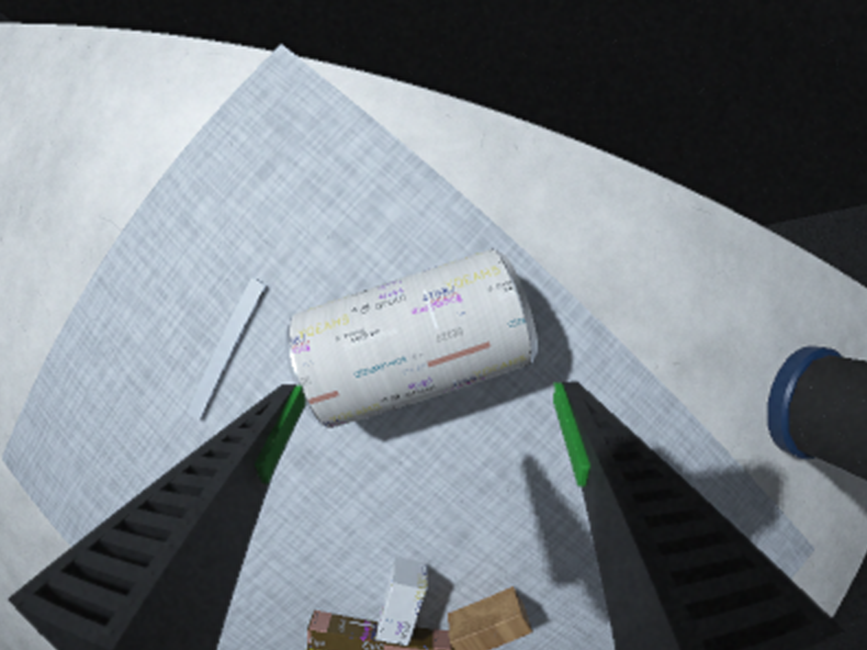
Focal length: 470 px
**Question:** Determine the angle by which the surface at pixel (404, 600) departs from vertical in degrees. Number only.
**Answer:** 90

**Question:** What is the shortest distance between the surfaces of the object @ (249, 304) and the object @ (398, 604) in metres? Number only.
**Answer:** 0.160

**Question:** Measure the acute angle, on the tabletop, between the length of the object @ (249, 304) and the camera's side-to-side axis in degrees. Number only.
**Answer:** 60

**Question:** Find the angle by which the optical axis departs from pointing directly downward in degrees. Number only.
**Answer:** 3

